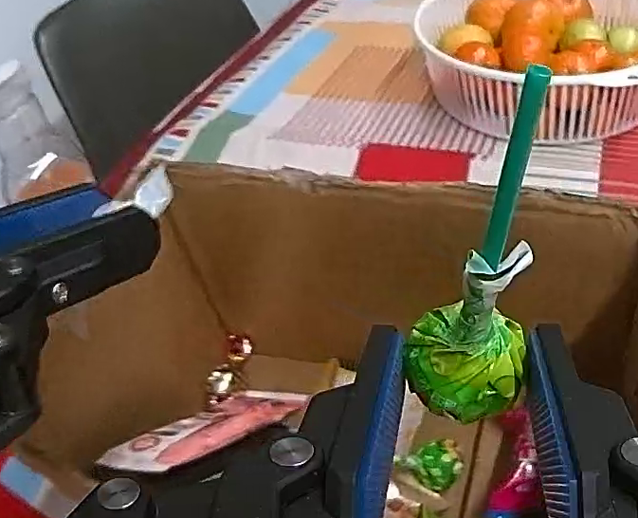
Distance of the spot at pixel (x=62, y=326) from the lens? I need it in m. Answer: Roughly 0.230 m.
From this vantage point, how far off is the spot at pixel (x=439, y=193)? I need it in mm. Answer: Roughly 218 mm.
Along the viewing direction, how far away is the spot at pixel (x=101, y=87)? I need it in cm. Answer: Roughly 79.8 cm.
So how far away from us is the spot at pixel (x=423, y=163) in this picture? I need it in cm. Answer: Roughly 46.8 cm.
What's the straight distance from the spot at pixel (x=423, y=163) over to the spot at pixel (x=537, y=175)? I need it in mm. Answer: Roughly 94 mm.
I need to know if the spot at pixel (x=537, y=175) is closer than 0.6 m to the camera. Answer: Yep.
